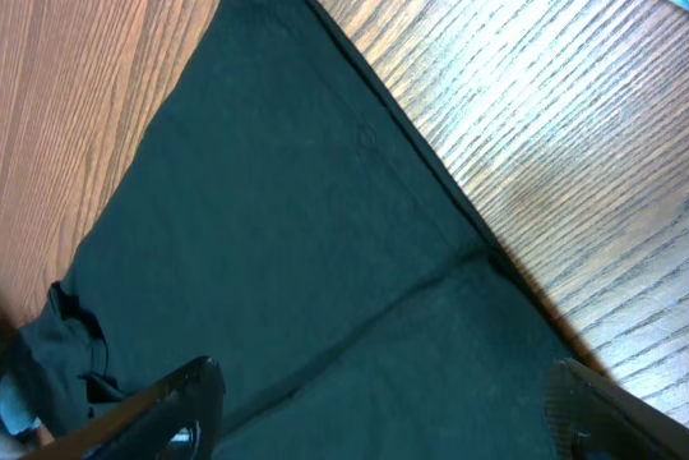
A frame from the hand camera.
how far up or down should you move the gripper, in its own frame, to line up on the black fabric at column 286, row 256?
Down: 0.057 m.
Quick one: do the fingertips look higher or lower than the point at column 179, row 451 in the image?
Higher.
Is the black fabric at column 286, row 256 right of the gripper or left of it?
Left.
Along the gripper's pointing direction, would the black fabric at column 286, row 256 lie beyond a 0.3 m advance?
No.
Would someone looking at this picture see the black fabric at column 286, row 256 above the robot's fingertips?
Yes.
